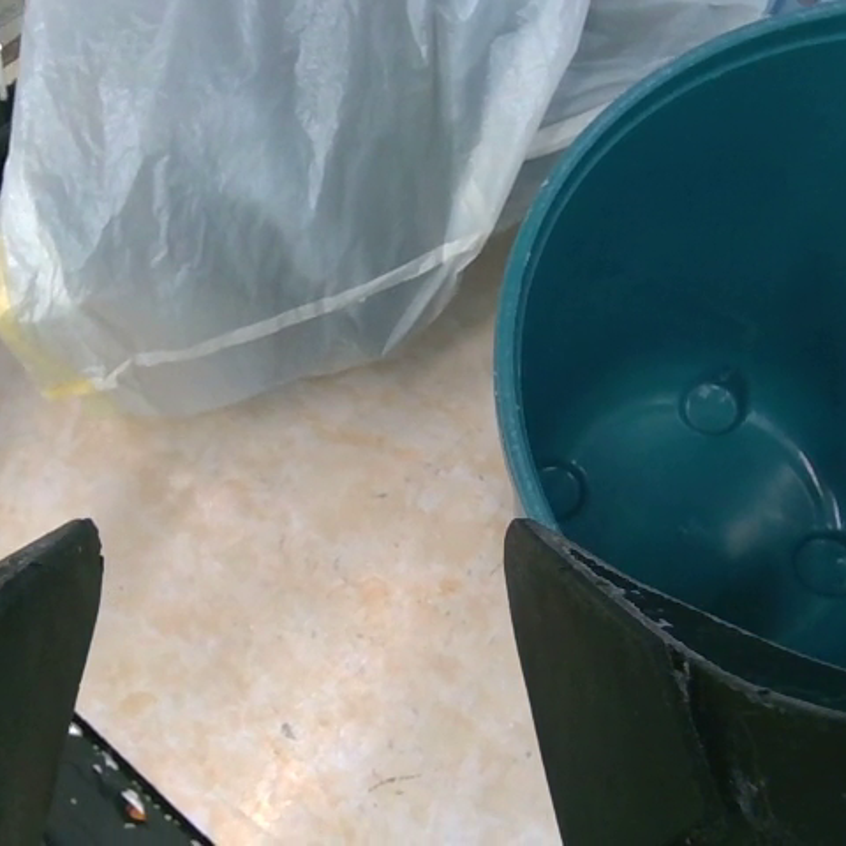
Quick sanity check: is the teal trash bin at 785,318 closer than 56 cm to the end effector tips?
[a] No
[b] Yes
[b]
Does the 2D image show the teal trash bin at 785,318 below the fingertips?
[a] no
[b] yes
[a]
